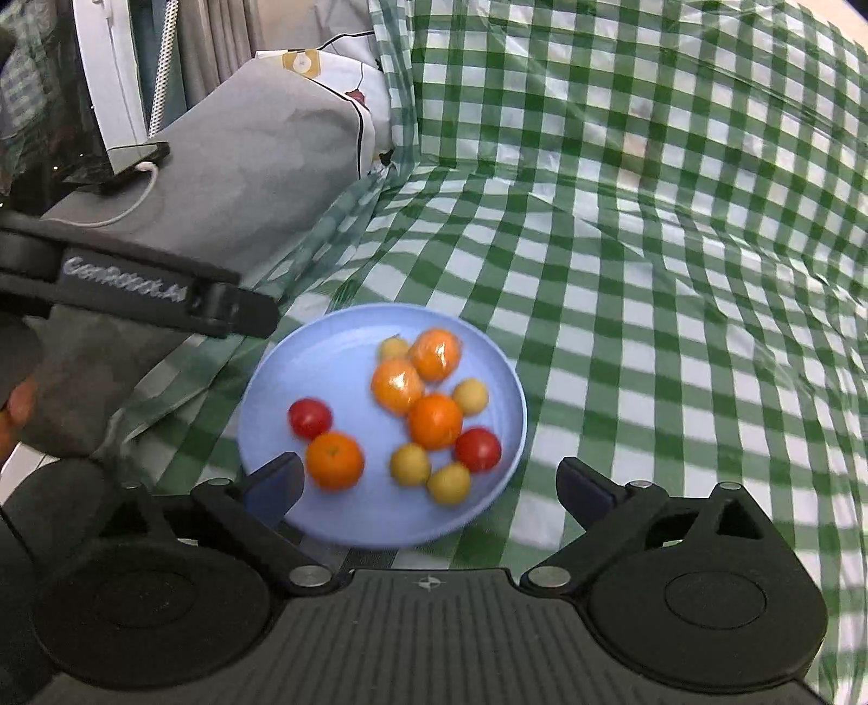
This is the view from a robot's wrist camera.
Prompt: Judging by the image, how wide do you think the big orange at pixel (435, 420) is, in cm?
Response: roughly 3.5 cm

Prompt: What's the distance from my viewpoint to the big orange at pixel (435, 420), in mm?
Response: The big orange at pixel (435, 420) sits about 255 mm away.

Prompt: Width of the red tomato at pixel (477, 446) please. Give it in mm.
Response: 30 mm wide.

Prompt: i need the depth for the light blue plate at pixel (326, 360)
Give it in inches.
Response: Depth: 12.4 in.

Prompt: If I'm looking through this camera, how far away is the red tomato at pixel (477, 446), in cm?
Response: Roughly 25.0 cm.

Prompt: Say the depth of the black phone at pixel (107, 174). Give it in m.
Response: Depth: 0.236 m.

